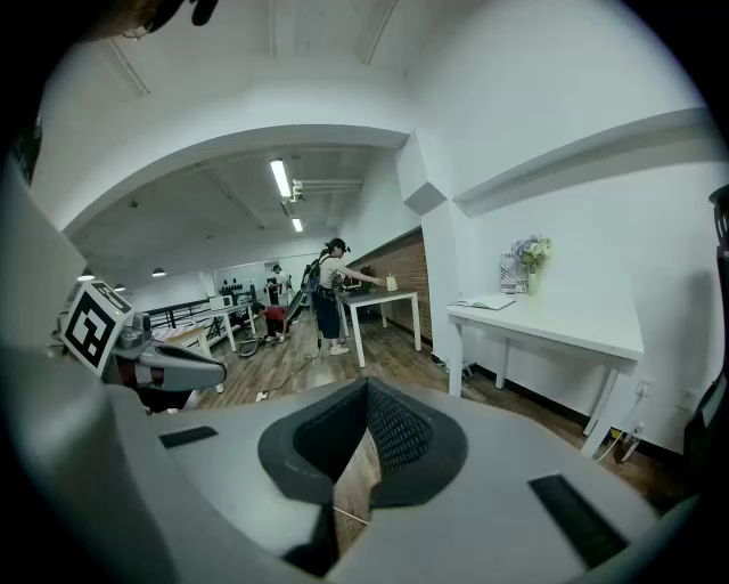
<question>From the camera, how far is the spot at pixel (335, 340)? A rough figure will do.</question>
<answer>233cm</answer>
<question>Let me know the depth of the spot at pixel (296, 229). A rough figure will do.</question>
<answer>540cm</answer>
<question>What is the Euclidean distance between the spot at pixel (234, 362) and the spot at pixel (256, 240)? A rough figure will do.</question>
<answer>468cm</answer>
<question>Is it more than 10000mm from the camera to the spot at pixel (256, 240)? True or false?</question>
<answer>False</answer>
